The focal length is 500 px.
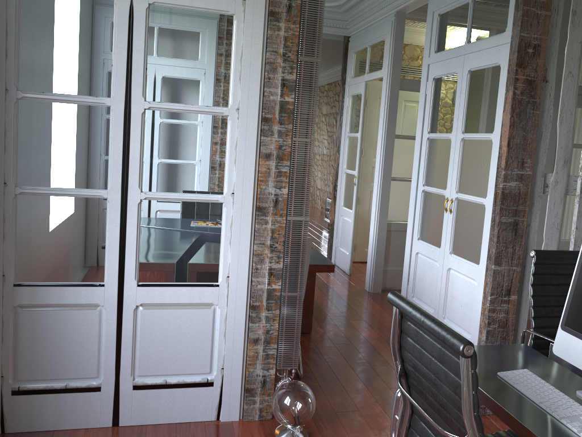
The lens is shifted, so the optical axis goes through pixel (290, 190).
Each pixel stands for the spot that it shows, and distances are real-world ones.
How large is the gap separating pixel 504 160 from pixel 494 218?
324mm

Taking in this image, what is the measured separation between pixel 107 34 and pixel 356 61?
397 cm

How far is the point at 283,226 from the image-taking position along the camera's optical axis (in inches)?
101

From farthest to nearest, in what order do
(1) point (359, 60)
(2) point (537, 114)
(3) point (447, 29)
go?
(1) point (359, 60), (3) point (447, 29), (2) point (537, 114)

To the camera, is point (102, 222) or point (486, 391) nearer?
point (486, 391)

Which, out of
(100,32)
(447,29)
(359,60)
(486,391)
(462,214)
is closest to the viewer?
(486,391)

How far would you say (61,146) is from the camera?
91.5 inches

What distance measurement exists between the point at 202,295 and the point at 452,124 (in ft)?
7.60

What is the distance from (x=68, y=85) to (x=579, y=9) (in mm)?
2693

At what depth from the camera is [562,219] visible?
9.53ft

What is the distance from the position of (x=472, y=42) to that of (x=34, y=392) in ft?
11.3

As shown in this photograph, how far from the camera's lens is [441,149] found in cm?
392

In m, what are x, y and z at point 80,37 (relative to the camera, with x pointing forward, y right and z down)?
(2.29, -0.96, -0.70)

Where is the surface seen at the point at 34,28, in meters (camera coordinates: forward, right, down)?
(2.25, -1.15, -0.72)

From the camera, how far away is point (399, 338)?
5.27 ft

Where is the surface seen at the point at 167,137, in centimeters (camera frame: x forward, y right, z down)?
(243, -59, -25)

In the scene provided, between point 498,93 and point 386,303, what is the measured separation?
92.7 inches

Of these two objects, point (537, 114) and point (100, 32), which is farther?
point (537, 114)

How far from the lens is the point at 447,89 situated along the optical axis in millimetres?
3876

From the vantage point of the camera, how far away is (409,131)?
16.9 ft

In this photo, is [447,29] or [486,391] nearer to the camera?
[486,391]

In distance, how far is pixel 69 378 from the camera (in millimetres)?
2446

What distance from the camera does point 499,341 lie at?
284 centimetres
